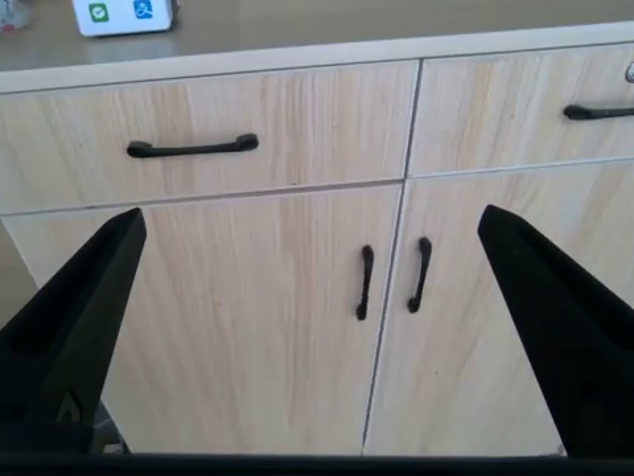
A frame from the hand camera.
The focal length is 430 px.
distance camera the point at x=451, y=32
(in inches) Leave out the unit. 14.6
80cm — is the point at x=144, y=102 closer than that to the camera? Yes
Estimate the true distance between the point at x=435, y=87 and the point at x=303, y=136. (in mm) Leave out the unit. 126
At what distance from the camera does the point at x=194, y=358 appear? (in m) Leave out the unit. 0.616
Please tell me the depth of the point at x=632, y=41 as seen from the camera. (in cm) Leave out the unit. 41.1
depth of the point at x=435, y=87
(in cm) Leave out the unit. 39.4
